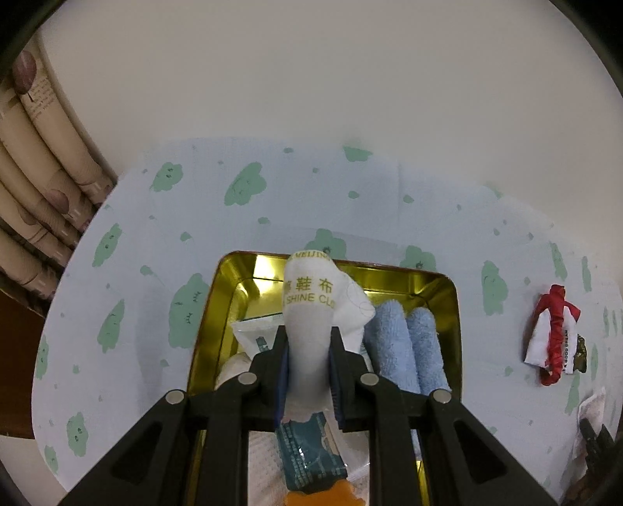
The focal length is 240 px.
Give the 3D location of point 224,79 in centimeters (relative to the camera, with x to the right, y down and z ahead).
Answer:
(-10.5, -24.0, 22.2)

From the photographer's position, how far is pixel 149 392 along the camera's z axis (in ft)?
0.523

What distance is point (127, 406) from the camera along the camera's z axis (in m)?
0.149

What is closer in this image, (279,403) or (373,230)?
(279,403)

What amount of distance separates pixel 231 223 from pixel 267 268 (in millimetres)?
86

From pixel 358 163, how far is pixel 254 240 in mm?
158

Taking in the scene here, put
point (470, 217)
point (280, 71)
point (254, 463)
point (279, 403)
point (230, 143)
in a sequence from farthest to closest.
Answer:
point (230, 143)
point (470, 217)
point (280, 71)
point (254, 463)
point (279, 403)

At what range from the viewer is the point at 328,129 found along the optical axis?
0.270 metres

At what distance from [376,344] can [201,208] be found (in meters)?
0.228

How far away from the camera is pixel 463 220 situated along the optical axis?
0.234m

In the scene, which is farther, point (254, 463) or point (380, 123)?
point (380, 123)

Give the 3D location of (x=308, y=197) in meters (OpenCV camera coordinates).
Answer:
(0.001, -0.076, 0.250)

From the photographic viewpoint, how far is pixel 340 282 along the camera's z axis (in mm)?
118

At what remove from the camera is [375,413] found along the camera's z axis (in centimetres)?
6.2

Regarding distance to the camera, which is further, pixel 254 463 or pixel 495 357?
pixel 495 357

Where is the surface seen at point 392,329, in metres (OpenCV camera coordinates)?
(0.054, 0.039, 0.143)

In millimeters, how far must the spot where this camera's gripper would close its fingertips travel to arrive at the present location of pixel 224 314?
77

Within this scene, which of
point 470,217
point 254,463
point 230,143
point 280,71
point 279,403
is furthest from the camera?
point 230,143

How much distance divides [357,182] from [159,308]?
9.81 inches

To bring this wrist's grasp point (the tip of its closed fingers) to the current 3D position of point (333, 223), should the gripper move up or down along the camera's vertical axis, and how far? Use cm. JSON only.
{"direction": "up", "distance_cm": 7.9}

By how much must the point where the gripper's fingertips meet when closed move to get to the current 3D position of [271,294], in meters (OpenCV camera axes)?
(-0.030, -0.013, 0.071)

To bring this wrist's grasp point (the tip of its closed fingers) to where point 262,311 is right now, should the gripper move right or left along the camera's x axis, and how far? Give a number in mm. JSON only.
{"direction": "left", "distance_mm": 37}

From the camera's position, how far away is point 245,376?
0.078 meters

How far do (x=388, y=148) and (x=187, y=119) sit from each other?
0.993ft

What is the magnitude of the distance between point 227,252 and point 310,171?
0.440 feet

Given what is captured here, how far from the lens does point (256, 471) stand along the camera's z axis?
0.108 metres

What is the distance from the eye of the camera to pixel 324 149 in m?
0.282
